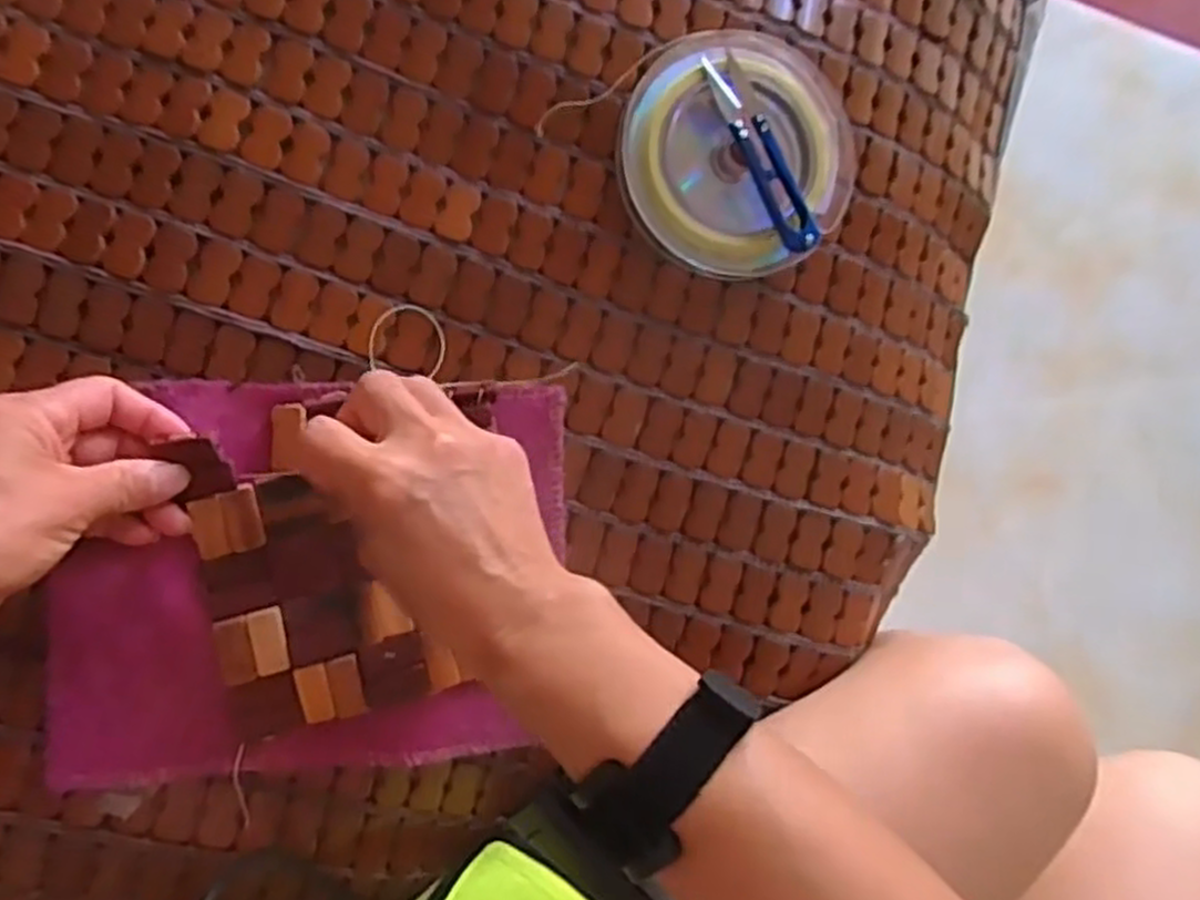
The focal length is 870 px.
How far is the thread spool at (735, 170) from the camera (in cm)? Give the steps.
Opposite edges: (735, 30), (735, 279)
Physical size ≈ 12.4 cm
Size in the image = 279 - 30 = 249 px
Depth = focal length · physical size / size in the image = 870 · 12.4 / 249 = 43.3 cm
